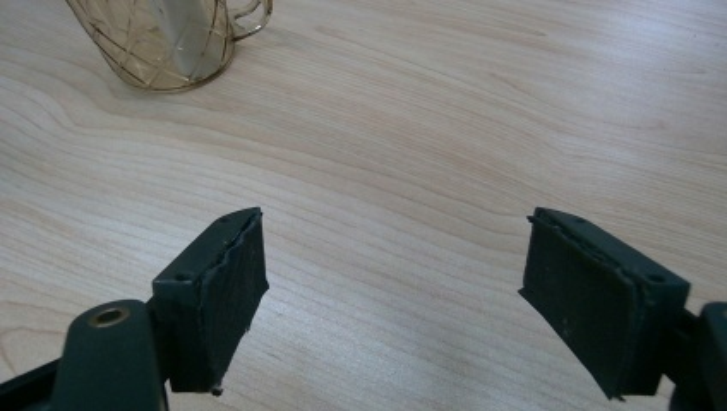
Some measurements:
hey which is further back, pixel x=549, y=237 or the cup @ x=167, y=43 cup @ x=167, y=43
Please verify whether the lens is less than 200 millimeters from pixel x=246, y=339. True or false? true
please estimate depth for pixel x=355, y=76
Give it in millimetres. 220
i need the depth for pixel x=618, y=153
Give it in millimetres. 192
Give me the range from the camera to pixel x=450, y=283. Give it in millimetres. 151
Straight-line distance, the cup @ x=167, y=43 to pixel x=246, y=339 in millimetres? 150
